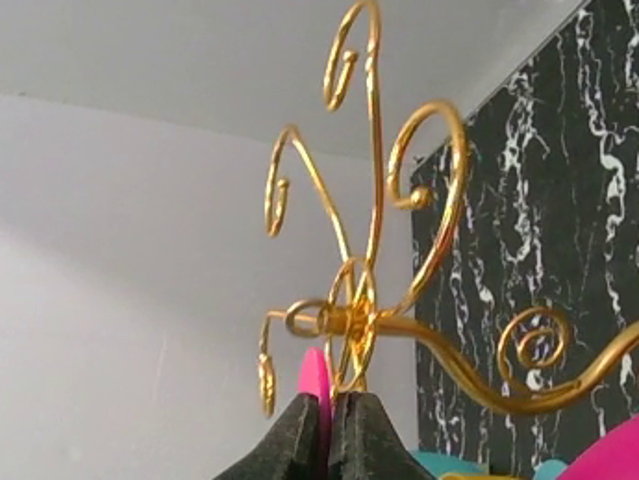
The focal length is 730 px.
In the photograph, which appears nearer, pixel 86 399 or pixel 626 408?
pixel 626 408

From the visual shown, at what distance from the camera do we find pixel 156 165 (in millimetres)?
952

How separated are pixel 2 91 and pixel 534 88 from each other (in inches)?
24.44

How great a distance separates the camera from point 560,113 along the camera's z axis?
71.9 cm

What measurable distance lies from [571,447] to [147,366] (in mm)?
491

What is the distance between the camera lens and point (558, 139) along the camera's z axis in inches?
28.16

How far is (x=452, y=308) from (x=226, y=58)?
1.278ft

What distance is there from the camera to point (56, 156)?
91.4cm

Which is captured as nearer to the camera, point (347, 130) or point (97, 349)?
point (97, 349)

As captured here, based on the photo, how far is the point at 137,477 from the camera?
2.669 feet

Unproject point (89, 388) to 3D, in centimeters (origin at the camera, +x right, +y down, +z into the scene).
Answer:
(-26.0, 16.9, 83.2)

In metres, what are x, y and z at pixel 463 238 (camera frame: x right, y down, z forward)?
(0.173, -0.001, 0.869)

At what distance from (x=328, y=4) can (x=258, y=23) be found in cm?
8.1

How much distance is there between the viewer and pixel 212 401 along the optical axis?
2.857 ft

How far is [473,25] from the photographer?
2.613 ft

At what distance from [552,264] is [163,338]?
461 mm

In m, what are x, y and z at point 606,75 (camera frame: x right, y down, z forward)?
(0.261, -0.149, 0.663)

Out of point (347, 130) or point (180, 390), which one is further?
point (347, 130)

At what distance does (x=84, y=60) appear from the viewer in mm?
872

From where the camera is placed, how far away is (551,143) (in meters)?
0.728

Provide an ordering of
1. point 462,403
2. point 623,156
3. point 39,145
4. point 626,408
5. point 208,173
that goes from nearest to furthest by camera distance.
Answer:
point 626,408
point 623,156
point 462,403
point 39,145
point 208,173

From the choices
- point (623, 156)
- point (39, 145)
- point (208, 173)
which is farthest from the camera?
point (208, 173)

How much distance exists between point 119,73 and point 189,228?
19.8cm
